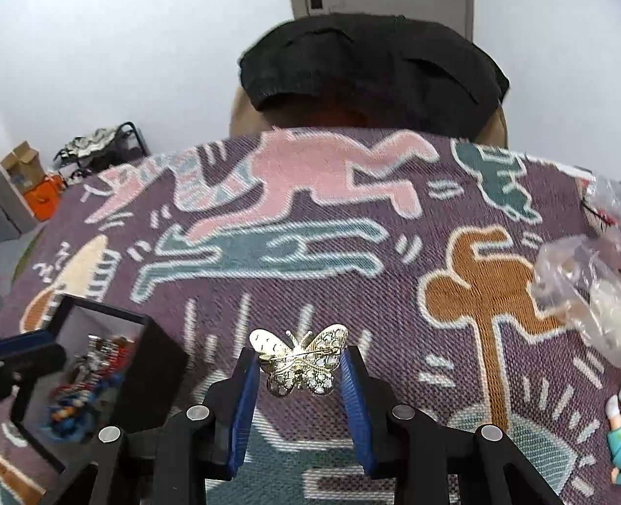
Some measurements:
The image puts pixel (468, 263) at a depth of 22.8 centimeters.
The image puts the gold butterfly brooch at (300, 364) at a depth of 12.4 centimeters.
The distance between the lens and pixel (301, 303) is 21.9 centimeters.
Of the two, the woven cloth at (341, 256) and pixel (369, 487), the farther is the woven cloth at (341, 256).
